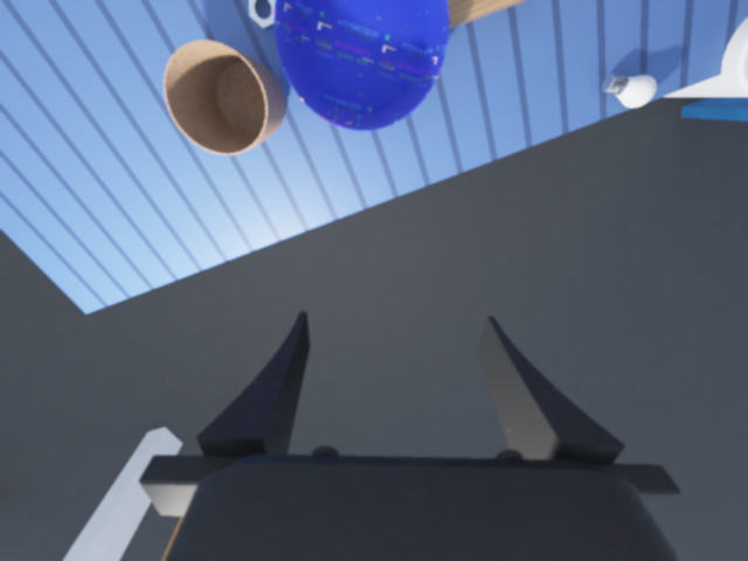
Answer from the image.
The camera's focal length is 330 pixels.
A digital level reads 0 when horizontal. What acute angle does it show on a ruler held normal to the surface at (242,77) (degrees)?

90

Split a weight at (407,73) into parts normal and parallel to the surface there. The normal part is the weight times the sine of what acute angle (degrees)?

90

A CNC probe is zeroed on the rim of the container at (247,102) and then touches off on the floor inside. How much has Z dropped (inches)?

3.6

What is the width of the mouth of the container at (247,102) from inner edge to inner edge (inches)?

3.2

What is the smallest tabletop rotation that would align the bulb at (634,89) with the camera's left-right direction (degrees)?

14

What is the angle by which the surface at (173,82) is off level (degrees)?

89

